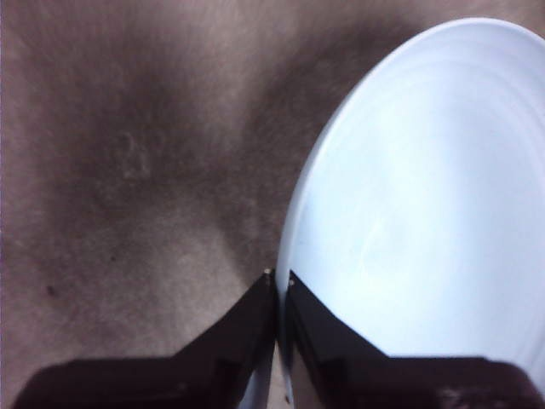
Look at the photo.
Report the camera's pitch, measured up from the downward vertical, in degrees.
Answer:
13 degrees
